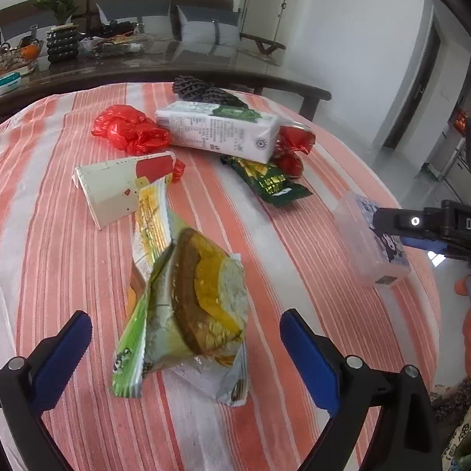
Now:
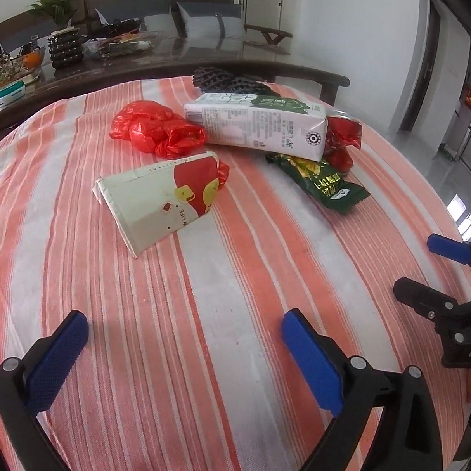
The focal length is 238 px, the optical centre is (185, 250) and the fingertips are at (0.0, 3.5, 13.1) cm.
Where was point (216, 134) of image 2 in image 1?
[180, 137]
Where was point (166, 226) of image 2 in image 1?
[126, 208]
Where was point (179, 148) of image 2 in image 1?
[146, 147]
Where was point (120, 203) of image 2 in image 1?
[92, 187]
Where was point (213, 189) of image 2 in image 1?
[167, 181]
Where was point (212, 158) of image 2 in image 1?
[169, 156]
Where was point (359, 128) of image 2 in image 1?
[311, 137]
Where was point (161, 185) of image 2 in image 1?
[125, 175]
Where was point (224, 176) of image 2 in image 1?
[179, 171]
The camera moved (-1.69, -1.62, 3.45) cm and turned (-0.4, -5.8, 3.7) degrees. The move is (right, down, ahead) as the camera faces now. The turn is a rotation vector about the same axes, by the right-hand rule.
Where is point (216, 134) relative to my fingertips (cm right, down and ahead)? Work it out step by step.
Same point in image 1: (180, 137)
Lens distortion: too large to triangulate
Estimated depth ≈ 18.4 cm
Right of the camera ≈ 2.6 cm
Down from the camera ≈ -9.9 cm
Offset = (right, down, depth) - fingertips = (2.6, -9.9, 18.4) - (0.0, 3.5, 13.1) = (2.6, -13.4, 5.3) cm
Between the fingers? no
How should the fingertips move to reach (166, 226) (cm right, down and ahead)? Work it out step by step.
Same point in image 1: (126, 208)
Lens distortion: too large to triangulate
Estimated depth ≈ 13.7 cm
Right of the camera = (x - centre x) * depth / focal length = (166 - 185) * 13.7 / 238 = -1.1 cm
Down from the camera = (y - centre y) * depth / focal length = (226 - 250) * 13.7 / 238 = -1.4 cm
Offset = (right, down, depth) - fingertips = (-1.1, -1.4, 13.7) - (0.0, 3.5, 13.1) = (-1.1, -4.9, 0.6) cm
Between the fingers? no
